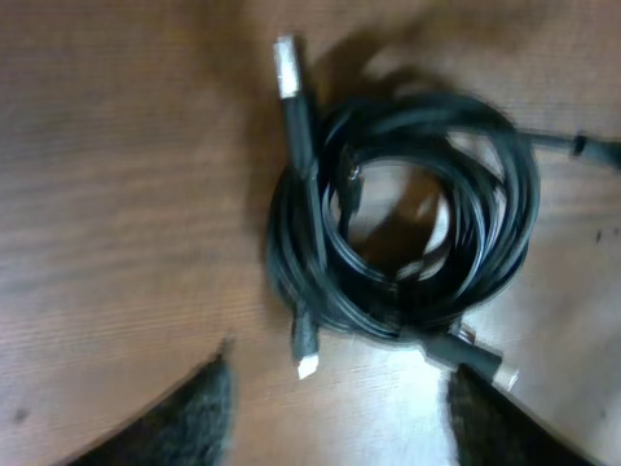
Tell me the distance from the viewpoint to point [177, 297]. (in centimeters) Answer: I'd estimate 14.8 cm.
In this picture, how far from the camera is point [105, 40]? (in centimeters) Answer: Its depth is about 11.0 cm.
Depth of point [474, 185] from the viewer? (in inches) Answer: The depth is 5.1 in.
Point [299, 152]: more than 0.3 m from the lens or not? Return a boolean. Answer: false
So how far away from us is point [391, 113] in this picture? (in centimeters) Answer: The depth is 12.2 cm.
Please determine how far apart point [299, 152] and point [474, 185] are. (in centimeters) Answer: Estimated: 5.7 cm.
